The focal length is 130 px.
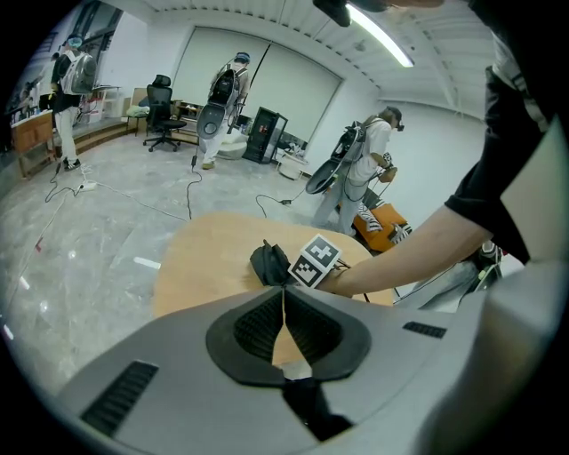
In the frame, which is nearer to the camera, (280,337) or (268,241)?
(280,337)

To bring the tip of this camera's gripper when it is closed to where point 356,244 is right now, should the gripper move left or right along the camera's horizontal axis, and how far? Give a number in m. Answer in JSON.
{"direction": "right", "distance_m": 0.460}

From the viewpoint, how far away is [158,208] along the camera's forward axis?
877mm

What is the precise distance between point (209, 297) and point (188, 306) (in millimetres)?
53

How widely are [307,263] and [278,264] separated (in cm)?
14.0

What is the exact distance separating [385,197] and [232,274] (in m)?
2.735

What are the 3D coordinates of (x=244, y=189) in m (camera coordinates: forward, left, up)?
(1.652, 0.482, 0.452)

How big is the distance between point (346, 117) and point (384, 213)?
2.514 m

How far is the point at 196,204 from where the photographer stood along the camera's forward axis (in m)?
1.110

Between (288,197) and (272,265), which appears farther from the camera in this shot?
(288,197)

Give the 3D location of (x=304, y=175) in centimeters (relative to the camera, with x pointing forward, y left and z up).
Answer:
(342.6, -57.8, 132.0)

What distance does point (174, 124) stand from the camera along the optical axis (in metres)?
1.435

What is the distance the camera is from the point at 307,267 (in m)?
0.252

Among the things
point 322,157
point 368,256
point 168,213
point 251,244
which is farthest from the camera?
point 322,157

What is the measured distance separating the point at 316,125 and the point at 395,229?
2.956 metres

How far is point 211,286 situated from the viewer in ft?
0.991

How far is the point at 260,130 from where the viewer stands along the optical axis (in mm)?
2311

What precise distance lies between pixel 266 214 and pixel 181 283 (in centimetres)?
120.2

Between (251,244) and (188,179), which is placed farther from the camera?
(188,179)

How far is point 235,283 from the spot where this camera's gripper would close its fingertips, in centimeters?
28.7

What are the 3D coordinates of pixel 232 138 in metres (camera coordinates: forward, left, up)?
(2.299, 0.991, 1.721)

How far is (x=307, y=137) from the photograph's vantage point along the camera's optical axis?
117.88 inches

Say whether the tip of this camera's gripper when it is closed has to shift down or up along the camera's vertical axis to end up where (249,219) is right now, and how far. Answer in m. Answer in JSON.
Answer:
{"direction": "up", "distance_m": 0.075}

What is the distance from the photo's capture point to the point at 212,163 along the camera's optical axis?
168.3 centimetres

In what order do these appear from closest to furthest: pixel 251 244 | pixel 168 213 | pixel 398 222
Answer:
1. pixel 251 244
2. pixel 168 213
3. pixel 398 222

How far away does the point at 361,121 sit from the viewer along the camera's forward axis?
2570mm

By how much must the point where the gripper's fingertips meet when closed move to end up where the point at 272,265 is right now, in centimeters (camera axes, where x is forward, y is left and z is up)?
(25.4, 3.6, -5.9)
